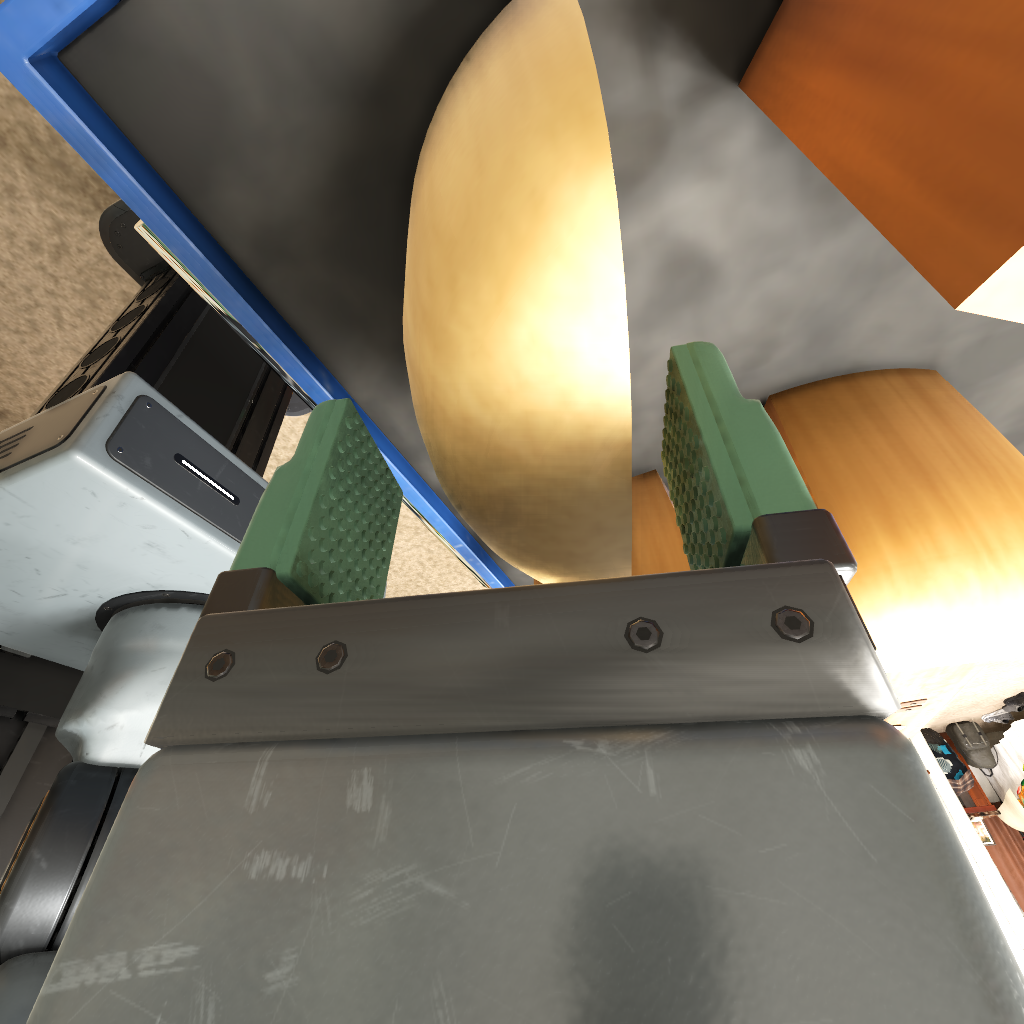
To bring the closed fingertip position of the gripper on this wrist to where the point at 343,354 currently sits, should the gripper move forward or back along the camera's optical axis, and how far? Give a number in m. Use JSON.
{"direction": "forward", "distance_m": 0.064}

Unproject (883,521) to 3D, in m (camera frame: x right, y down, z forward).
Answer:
(0.136, 0.003, 0.177)

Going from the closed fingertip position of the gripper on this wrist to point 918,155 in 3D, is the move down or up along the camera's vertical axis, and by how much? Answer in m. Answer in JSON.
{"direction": "up", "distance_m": 0.035}

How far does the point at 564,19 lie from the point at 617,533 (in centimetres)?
9.5

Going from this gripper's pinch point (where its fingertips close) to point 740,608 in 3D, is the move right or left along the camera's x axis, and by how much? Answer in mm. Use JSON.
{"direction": "right", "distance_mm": 28}

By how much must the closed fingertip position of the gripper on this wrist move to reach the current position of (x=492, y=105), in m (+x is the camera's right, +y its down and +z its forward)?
(-0.005, -0.053, -0.041)

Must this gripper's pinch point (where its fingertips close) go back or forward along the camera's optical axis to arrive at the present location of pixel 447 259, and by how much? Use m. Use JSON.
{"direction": "back", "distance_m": 0.041}

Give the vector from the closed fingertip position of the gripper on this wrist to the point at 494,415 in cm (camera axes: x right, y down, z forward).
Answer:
(-0.4, 0.5, -4.3)

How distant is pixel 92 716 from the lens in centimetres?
33.0

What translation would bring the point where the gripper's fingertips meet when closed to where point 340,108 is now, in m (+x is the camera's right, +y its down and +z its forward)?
(-0.049, -0.091, 0.005)

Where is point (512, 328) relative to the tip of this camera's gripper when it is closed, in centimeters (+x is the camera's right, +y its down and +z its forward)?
(-0.1, -0.8, -5.2)

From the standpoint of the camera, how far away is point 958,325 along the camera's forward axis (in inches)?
7.92

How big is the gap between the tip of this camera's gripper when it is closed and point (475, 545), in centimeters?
17.7

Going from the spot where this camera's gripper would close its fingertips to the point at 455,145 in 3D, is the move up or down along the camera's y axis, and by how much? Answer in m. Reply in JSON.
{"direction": "up", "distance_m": 0.052}

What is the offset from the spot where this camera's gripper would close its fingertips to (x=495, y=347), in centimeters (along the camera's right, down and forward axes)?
(-0.4, -0.5, -4.9)

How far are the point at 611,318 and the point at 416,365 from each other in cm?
5.0

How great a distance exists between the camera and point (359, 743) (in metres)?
0.060

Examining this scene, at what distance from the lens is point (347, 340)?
7.45 inches

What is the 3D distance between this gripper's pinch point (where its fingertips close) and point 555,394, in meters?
0.051

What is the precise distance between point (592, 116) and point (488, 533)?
0.079 m
